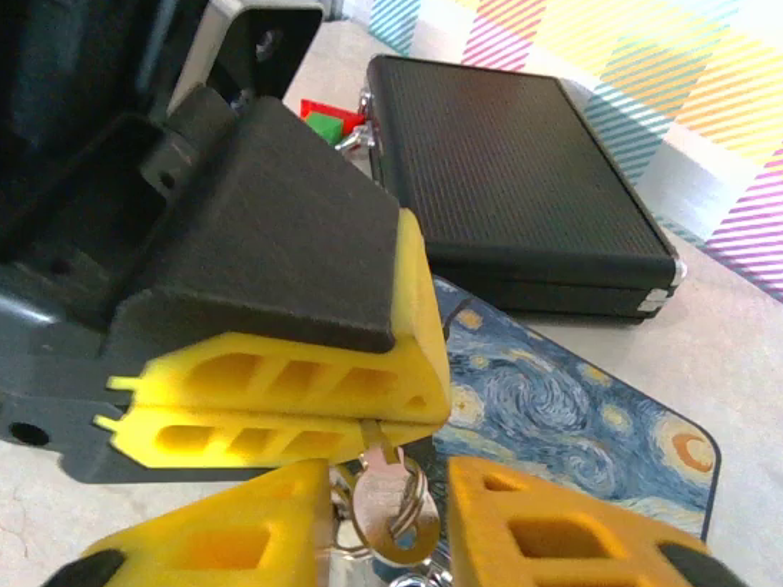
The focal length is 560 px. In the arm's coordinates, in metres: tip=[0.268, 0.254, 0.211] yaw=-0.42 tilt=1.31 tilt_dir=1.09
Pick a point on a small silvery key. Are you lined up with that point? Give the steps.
Small silvery key: at (395, 506)
Spot straight below the gripper: (381, 507)
Gap right in the image ≈ 0.002 m
Gap up in the image ≈ 0.000 m
Image right, in the arm's axes = (cos(yaw), sin(yaw)) = (cos(-0.42), sin(-0.42)) = (0.913, -0.408)
Image up, in the arm's axes = (-sin(yaw), cos(yaw)) = (0.408, 0.913)
Move = gap right * image right + gap up * image up = 0.002 * (0.913, -0.408) + 0.000 * (0.408, 0.913) = (0.002, -0.001) m
Goal = tip + move = (0.268, 0.254) + (0.002, -0.001) = (0.270, 0.253) m
Length of the move = sqrt(0.002^2 + (-0.001)^2) = 0.002 m
Lined up (within 0.02 m)? 0.002 < 0.02, so yes
